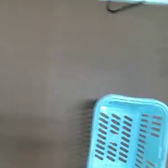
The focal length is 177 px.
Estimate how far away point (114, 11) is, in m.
0.594
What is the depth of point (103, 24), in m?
0.596
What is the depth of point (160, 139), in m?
0.476
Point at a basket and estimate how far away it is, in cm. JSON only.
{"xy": [127, 144], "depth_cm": 60.6}
